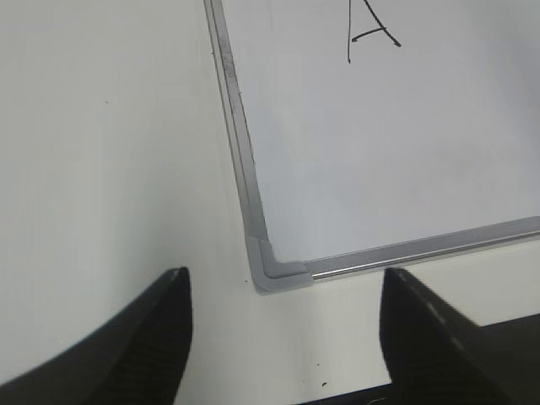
(1) Is the spot at (429,310) nearer to the camera than the spot at (202,371), or the other way round?
Solution: The spot at (429,310).
(2) Depth-wise, which is further back, the spot at (126,338) or the spot at (494,326)?
Solution: The spot at (494,326).
(3) Could you estimate how far the spot at (369,325) is from the camera? A rough figure will do.
Solution: 317 millimetres.
(4) how far away is the spot at (369,325) from the spot at (429,310)
A rough figure will do.
Solution: 242 millimetres.
(5) What's the depth to the spot at (240,342)? A rough figure will do.
Solution: 315 millimetres.
(6) Depth reading at the spot at (193,336)? A rough figure will do.
Solution: 319 millimetres.
